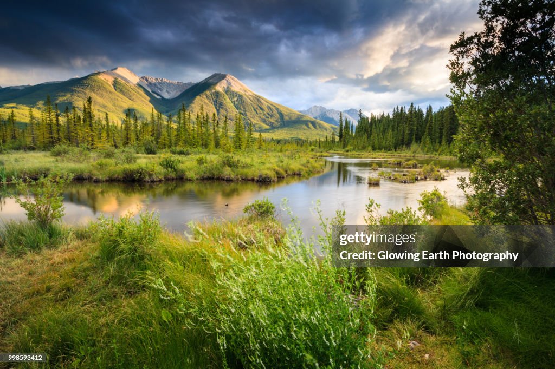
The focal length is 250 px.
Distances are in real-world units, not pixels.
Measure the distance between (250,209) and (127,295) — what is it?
766 cm

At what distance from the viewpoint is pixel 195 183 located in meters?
25.7

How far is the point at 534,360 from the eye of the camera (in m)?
3.01

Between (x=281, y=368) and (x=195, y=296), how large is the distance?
189 centimetres

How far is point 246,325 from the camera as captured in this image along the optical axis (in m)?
2.59

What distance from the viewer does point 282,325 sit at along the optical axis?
2.23m

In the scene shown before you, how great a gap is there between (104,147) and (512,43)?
2562 inches

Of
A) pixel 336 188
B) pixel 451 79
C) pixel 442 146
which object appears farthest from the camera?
pixel 442 146

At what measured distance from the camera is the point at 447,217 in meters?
9.83

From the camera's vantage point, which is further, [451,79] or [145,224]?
[145,224]

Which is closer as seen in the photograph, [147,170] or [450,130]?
[147,170]

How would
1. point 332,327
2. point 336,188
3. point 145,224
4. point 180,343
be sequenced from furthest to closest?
point 336,188 > point 145,224 > point 180,343 > point 332,327

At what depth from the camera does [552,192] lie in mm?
4020

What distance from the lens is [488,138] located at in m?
4.58

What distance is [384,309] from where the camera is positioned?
4.23 meters

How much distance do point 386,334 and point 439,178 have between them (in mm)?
30225

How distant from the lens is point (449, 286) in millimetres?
4496

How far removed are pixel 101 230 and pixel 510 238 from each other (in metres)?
9.36

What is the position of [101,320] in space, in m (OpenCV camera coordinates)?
(-2.64, 2.05, 3.72)

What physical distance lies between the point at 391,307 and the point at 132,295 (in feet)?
15.4

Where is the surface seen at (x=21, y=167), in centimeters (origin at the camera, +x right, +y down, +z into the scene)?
(-2583, -167, 2498)

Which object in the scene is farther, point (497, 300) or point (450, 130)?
point (450, 130)

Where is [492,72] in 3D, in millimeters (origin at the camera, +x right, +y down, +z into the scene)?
(3810, -1984, 4383)
